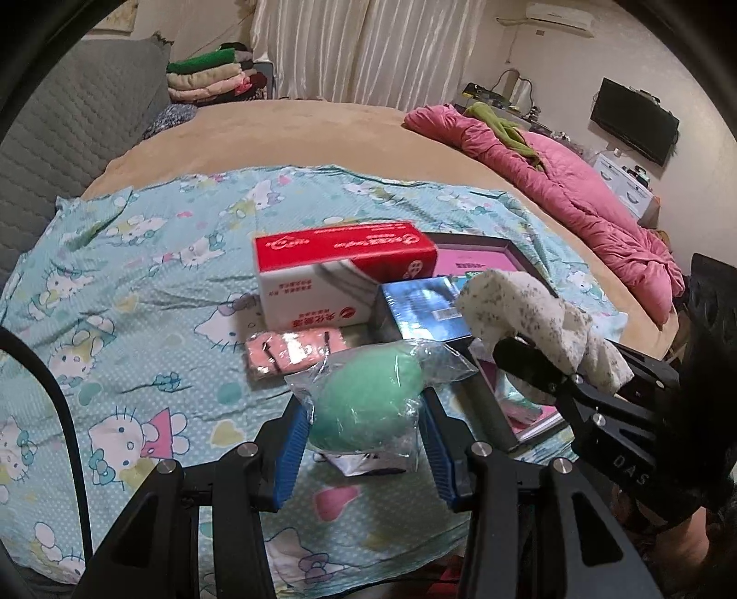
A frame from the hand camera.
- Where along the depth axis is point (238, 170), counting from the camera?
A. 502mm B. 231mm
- A. 502mm
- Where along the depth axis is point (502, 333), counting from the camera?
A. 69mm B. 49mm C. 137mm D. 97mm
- C. 137mm
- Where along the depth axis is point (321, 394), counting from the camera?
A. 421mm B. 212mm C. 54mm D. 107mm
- D. 107mm
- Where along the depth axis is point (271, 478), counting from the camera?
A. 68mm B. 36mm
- A. 68mm
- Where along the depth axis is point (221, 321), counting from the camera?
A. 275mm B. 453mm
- A. 275mm
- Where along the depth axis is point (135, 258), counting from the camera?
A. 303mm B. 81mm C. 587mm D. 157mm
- A. 303mm
